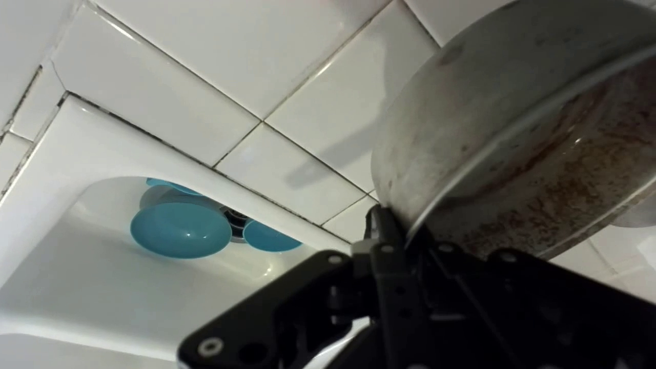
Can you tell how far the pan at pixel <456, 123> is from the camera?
12.4 centimetres
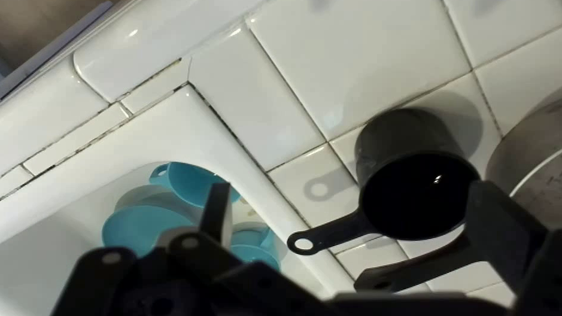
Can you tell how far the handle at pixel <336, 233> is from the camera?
30.0 centimetres
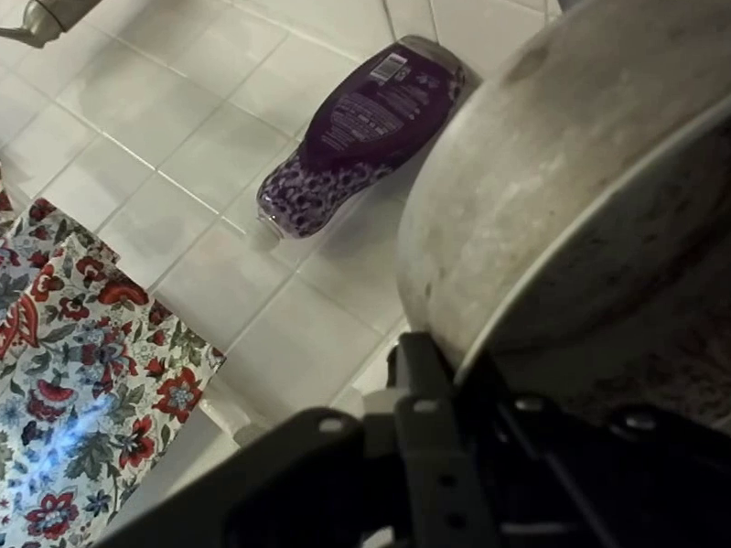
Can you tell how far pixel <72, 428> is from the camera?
52.2 centimetres
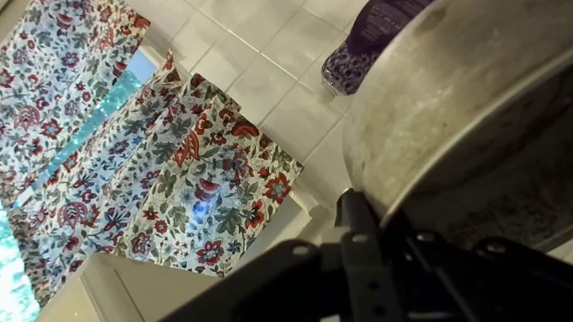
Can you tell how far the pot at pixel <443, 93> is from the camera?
11.8 centimetres
